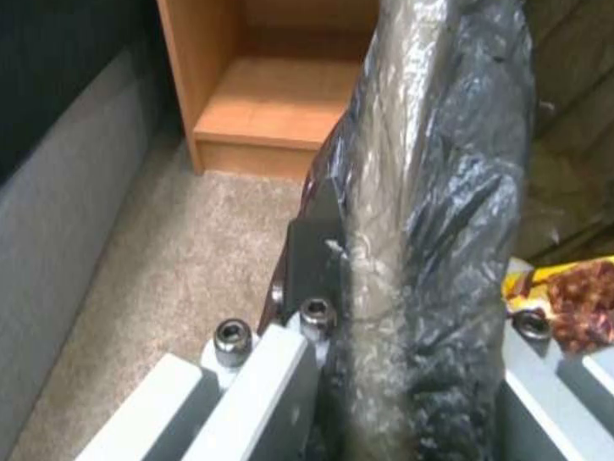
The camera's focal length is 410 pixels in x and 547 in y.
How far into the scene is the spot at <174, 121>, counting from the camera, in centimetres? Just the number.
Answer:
77.5
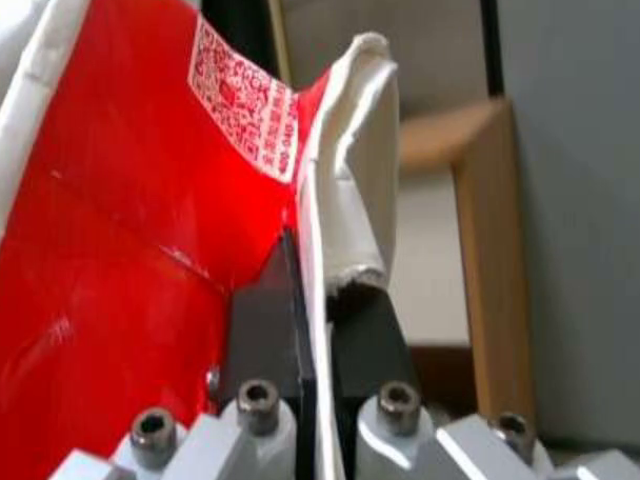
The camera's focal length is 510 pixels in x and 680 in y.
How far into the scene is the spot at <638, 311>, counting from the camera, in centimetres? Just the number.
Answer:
80.2
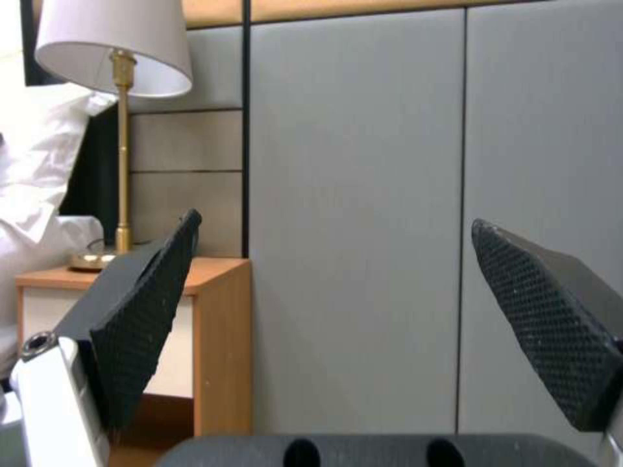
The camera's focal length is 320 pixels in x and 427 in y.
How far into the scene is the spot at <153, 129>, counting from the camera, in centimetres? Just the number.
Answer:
96.7
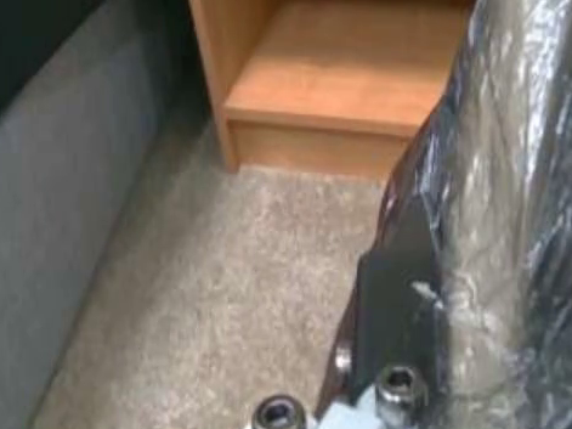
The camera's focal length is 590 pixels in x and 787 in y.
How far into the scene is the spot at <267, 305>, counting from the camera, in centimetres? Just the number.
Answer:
59.0
